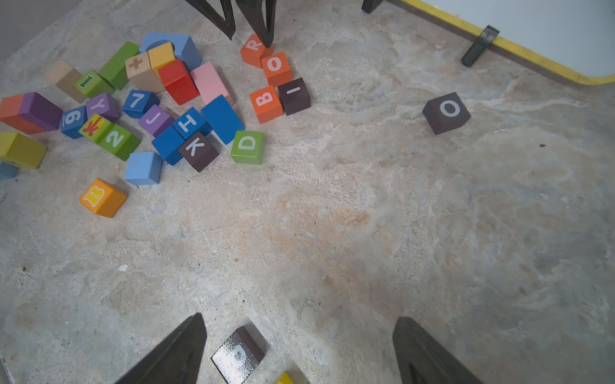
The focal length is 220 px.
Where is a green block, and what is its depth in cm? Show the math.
Location: (248, 144)
Endpoints: (246, 163), (249, 131)
Size in pixels = √((249 − 246)² + (163 − 131)²) = 32 px
Physical size ≈ 3.3 cm
Distance from the camera = focal length × physical size ÷ size in pixels = 220 × 3.3 ÷ 32 = 22.7 cm
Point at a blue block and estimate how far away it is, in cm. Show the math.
Location: (221, 116)
Endpoints: (211, 128), (234, 111)
Size in pixels = √((234 − 211)² + (128 − 111)²) = 29 px
Physical size ≈ 3.1 cm
Distance from the camera = focal length × physical size ÷ size in pixels = 220 × 3.1 ÷ 29 = 23.5 cm
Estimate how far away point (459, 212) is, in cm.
20.0
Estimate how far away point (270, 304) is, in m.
0.196
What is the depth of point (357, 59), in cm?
26.8
